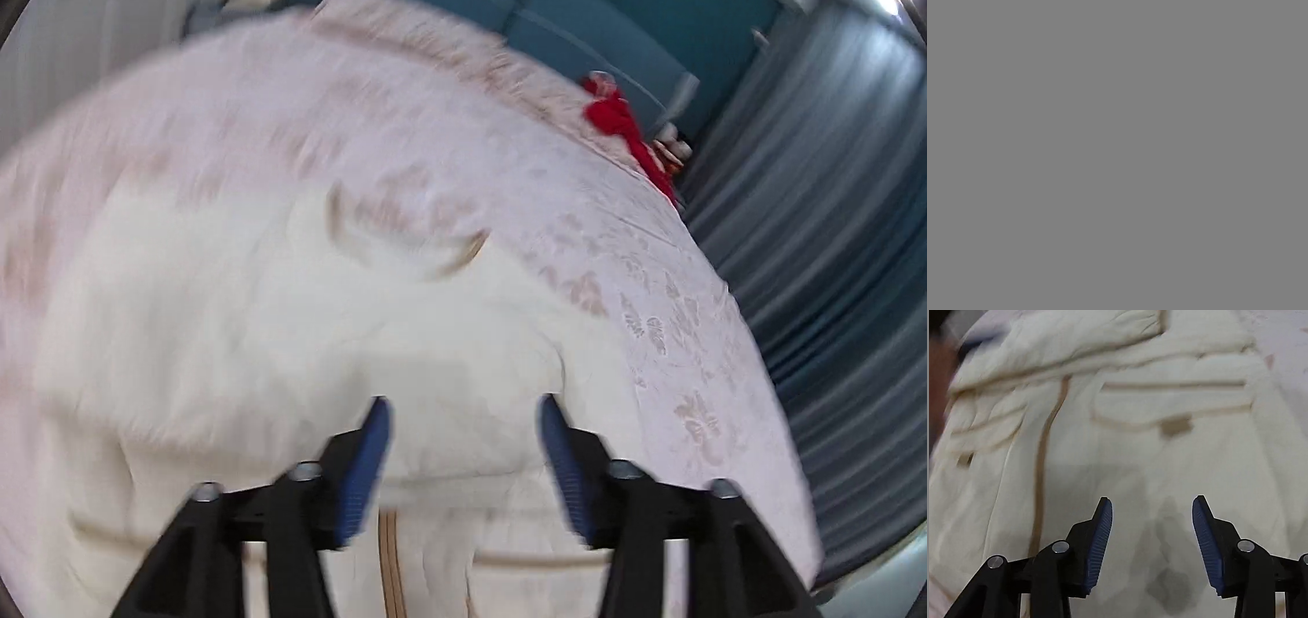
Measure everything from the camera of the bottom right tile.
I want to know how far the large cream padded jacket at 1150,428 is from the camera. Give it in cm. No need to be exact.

20 cm

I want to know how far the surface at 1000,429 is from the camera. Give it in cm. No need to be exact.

26 cm

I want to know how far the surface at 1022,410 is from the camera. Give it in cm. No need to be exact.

27 cm

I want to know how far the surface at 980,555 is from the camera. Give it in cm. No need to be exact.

18 cm

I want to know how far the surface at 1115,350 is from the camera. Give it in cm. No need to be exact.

28 cm

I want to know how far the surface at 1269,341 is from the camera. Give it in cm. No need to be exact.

26 cm

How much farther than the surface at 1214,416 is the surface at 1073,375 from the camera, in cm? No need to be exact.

9 cm

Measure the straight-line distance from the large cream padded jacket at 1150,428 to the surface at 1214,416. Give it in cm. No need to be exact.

6 cm

